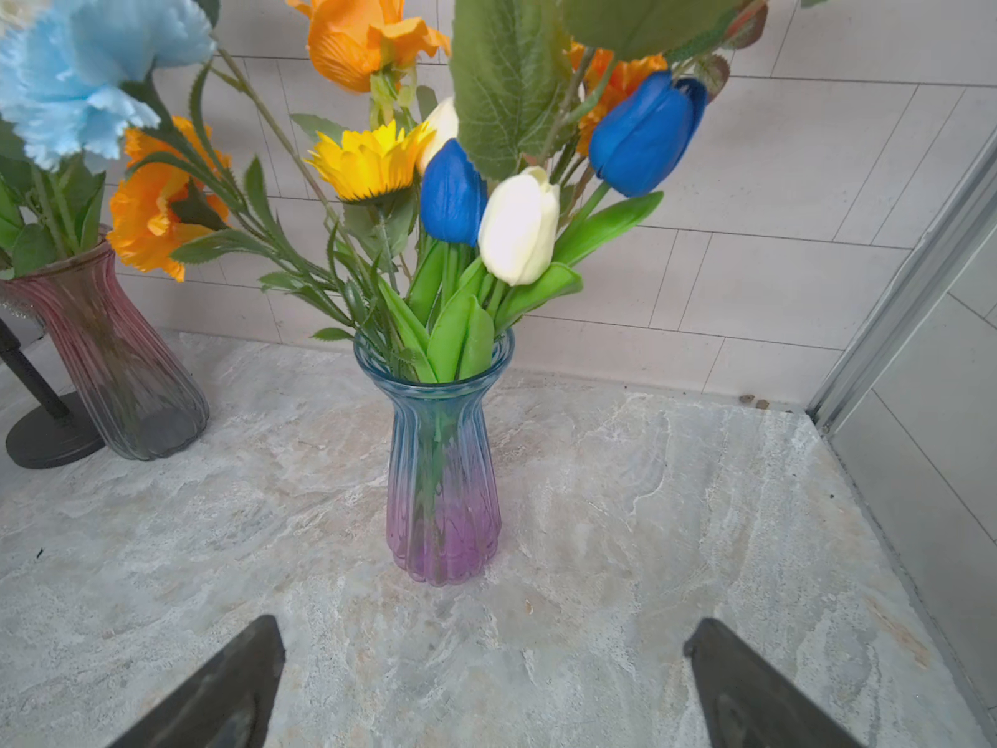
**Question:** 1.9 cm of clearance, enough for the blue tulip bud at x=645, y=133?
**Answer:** no

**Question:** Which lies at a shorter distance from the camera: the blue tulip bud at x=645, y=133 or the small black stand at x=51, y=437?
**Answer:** Pretty sure it's the blue tulip bud.

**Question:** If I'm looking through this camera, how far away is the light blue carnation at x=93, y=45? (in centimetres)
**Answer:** It's 13.2 cm away.

